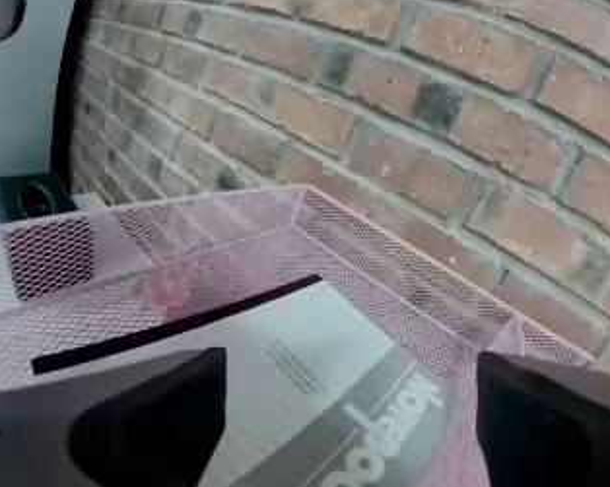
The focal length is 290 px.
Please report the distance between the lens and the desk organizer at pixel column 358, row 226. 0.278 m
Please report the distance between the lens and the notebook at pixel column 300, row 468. 0.119 m
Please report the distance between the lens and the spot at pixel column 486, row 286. 0.230 m
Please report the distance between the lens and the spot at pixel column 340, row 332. 0.204 m
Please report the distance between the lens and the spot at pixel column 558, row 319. 0.200 m
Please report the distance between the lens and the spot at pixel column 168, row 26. 0.377 m
